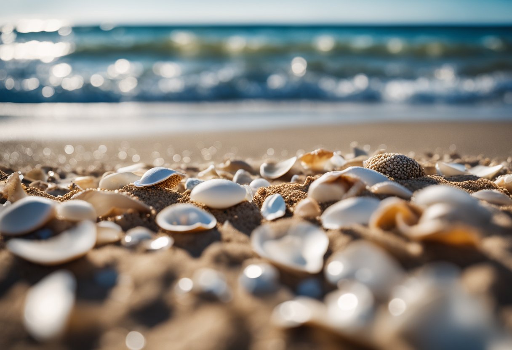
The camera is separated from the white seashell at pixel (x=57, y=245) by 28.2 centimetres.
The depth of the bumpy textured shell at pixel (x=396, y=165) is 38.4 centimetres.
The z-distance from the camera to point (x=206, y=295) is 25.5 centimetres.
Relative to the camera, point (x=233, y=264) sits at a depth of 28.2 centimetres.
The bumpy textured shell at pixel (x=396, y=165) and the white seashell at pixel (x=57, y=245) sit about 22.4 centimetres from each other.
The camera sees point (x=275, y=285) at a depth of 25.9 centimetres.
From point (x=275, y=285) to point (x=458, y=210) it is 10.2 centimetres.
